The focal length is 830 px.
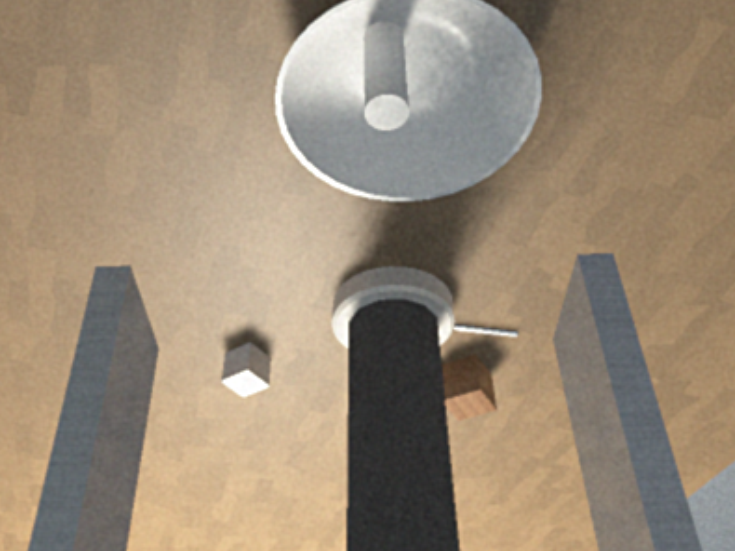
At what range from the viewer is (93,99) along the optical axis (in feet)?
1.560

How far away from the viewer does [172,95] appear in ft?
1.557

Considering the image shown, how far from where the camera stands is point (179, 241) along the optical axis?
1.862 feet

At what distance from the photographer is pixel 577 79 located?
18.54 inches

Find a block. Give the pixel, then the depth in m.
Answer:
(246,369), 0.641 m

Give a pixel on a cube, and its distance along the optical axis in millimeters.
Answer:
(467, 388), 657 millimeters

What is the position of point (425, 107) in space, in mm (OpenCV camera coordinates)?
(33, -98, 479)

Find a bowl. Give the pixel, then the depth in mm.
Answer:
(449, 94), 472 mm

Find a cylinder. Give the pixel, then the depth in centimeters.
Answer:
[386,77], 40.3 centimeters

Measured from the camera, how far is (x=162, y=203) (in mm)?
540

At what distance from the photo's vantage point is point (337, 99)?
1.545ft

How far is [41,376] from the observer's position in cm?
69.1

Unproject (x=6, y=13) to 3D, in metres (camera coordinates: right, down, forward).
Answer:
(-0.194, -0.140, 0.432)

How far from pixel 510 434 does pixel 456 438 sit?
0.049m

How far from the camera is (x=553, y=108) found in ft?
1.596
